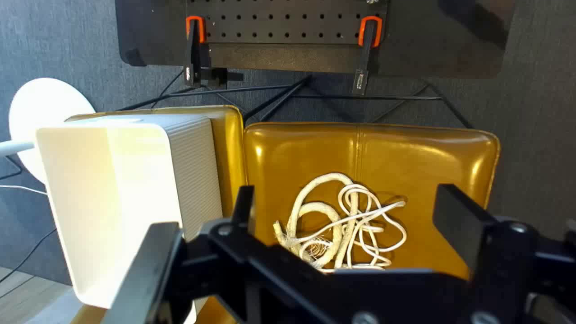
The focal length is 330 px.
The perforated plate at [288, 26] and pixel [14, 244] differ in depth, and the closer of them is the perforated plate at [288, 26].
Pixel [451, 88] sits 114 cm from the camera.
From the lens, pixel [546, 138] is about 110 cm away.
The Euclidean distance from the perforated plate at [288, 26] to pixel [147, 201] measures 51 cm.
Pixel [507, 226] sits 11 cm from the camera.
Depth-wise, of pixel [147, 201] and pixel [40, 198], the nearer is pixel [147, 201].
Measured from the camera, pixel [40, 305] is 168 cm away.
